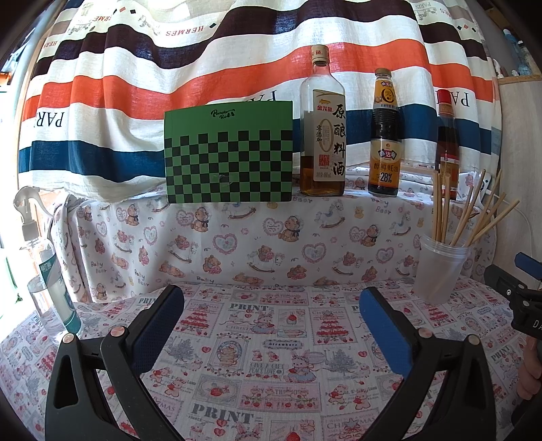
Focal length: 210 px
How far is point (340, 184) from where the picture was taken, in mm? Looking through the camera, point (340, 184) is about 308 mm away.
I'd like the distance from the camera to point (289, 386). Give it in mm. The z-distance from the camera to point (289, 386) is 156 mm.
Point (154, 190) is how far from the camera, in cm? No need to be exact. Point (154, 190) lies at roughly 36 cm from the camera.
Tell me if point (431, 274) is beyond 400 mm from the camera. no
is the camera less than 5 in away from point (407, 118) no
